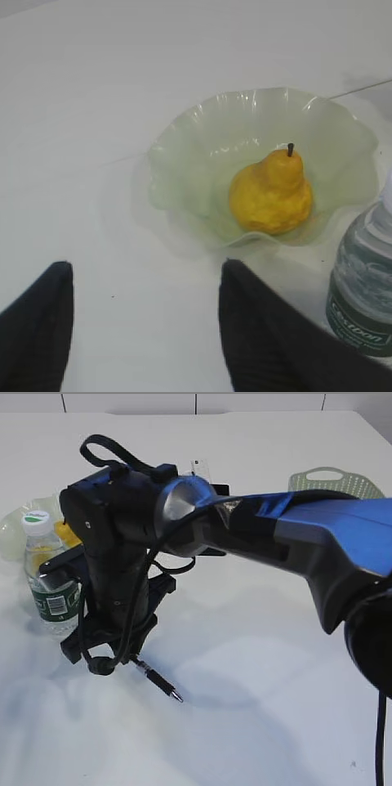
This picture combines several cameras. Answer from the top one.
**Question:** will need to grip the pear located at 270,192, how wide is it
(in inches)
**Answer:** 2.8 inches

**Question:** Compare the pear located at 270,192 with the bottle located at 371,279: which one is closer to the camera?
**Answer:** the bottle

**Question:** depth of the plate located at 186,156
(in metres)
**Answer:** 0.457 metres

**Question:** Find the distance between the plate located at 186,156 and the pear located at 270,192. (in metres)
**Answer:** 0.129 metres

